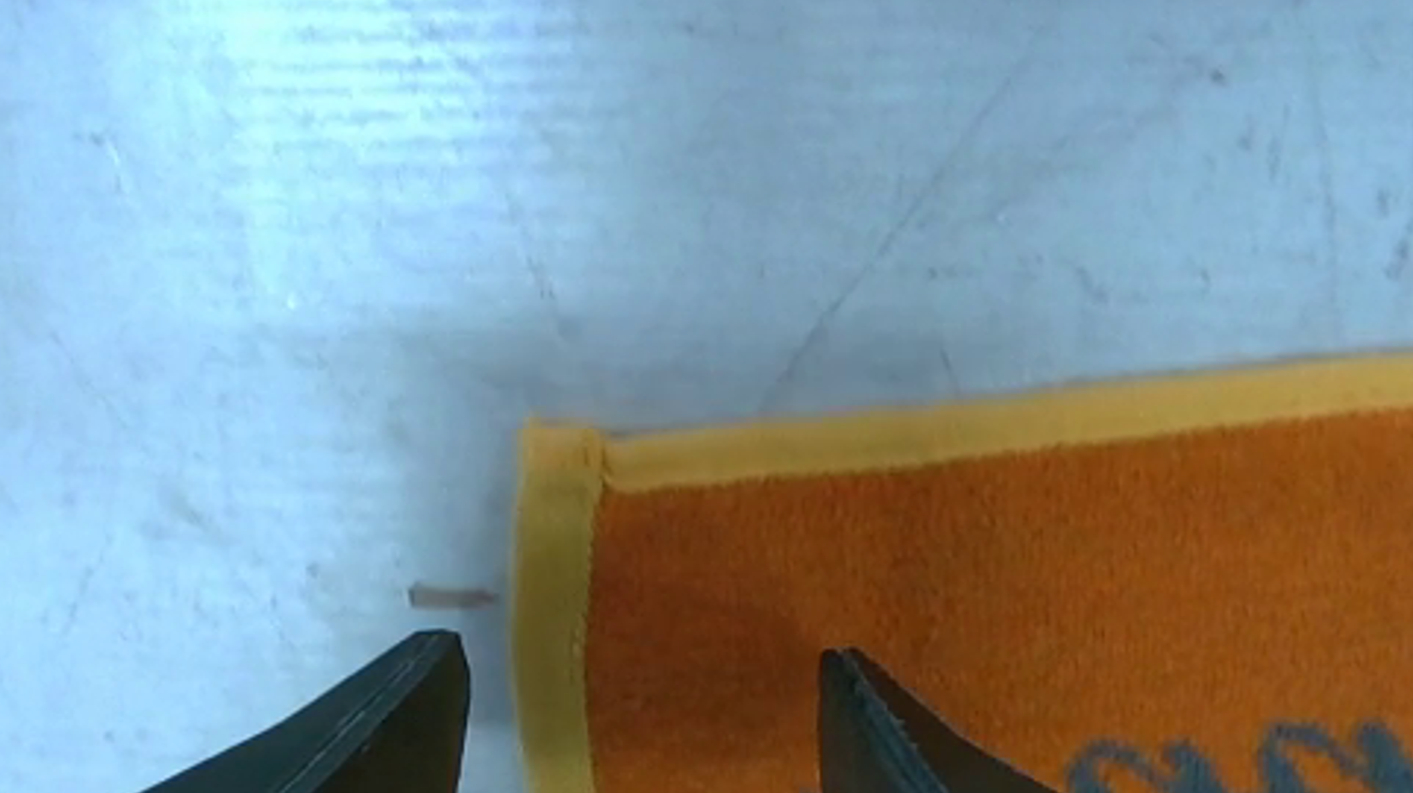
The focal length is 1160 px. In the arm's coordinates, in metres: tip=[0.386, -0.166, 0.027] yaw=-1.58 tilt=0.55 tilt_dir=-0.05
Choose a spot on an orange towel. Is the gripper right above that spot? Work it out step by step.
Orange towel: at (1291, 612)
Going straight down, the gripper lands at: (638, 635)
Gap right in the image ≈ 0.090 m
Gap up in the image ≈ 0.005 m
Image right, in the arm's axes = (cos(yaw), sin(yaw)) = (cos(-1.58), sin(-1.58)) = (-0.009, -1.000)
Image up, in the arm's axes = (-sin(yaw), cos(yaw)) = (1.000, -0.009)
Move = gap right * image right + gap up * image up = 0.090 * (-0.009, -1.000) + 0.005 * (1.000, -0.009) = (0.004, -0.090) m
Goal = tip + move = (0.386, -0.166) + (0.004, -0.090) = (0.390, -0.256) m
Distance to move = sqrt(0.004^2 + (-0.090)^2) = 0.090 m
Lined up (within 0.02 m)? 0.090 >= 0.02, so no
